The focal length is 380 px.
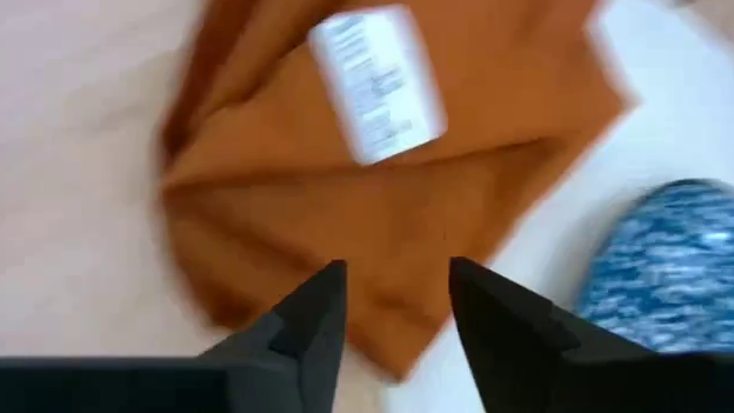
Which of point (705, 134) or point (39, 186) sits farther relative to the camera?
point (705, 134)

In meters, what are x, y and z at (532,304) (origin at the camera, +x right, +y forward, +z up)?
(0.032, 0.074, -0.019)

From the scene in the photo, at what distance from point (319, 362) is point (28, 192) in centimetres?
12.6

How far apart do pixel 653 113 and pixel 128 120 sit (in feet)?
0.964

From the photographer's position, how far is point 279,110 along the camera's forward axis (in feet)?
0.431

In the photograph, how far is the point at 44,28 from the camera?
12.8 cm

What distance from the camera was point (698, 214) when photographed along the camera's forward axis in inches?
9.24

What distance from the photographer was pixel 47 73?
129 millimetres

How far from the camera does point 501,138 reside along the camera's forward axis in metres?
0.165

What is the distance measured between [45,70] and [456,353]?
0.675 ft

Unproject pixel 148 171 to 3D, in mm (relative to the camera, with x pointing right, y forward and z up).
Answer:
(-81, 141, 13)

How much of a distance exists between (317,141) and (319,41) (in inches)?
1.35

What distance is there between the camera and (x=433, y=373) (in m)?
0.186

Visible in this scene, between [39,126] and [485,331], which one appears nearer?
[485,331]

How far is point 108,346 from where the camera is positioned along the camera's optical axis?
137mm

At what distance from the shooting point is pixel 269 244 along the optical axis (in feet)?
0.479

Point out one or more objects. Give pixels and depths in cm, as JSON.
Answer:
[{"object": "cloth", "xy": [387, 194], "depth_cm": 15.8}]

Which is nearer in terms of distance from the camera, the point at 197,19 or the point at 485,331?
the point at 485,331
